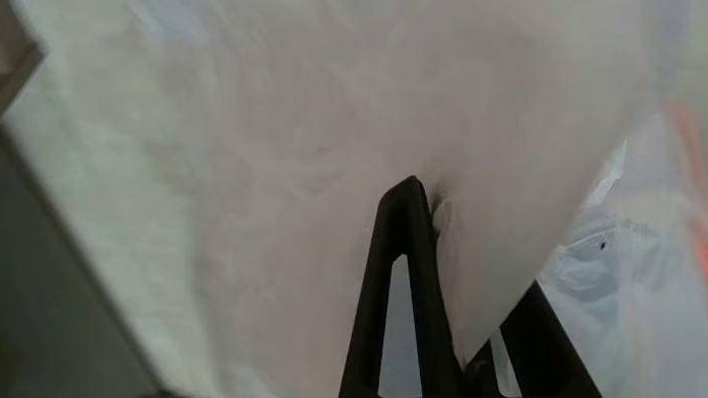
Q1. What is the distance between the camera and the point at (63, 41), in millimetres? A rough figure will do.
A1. Relative to the camera, the point at (63, 41) sits at a depth of 559 mm.

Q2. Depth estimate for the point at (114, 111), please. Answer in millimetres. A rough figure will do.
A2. The point at (114, 111) sits 588 mm from the camera.

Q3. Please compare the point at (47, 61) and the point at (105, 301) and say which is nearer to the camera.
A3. Of the point at (47, 61) and the point at (105, 301), the one in front from the camera's view is the point at (47, 61).

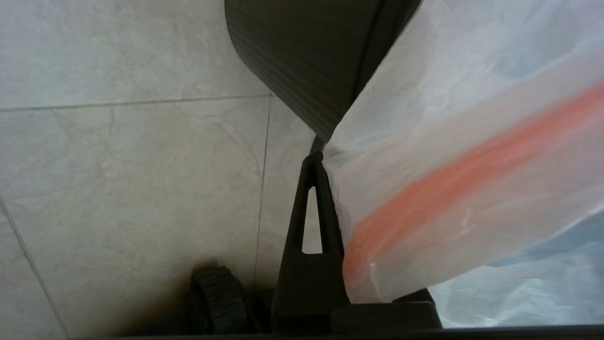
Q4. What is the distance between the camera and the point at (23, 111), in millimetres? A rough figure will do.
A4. Relative to the camera, the point at (23, 111) sits at a depth of 289 mm.

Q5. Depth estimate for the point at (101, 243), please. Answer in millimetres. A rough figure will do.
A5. The point at (101, 243) sits 395 mm from the camera.

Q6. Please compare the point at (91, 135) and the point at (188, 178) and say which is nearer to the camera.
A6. Of the point at (91, 135) and the point at (188, 178), the one in front from the camera's view is the point at (91, 135).

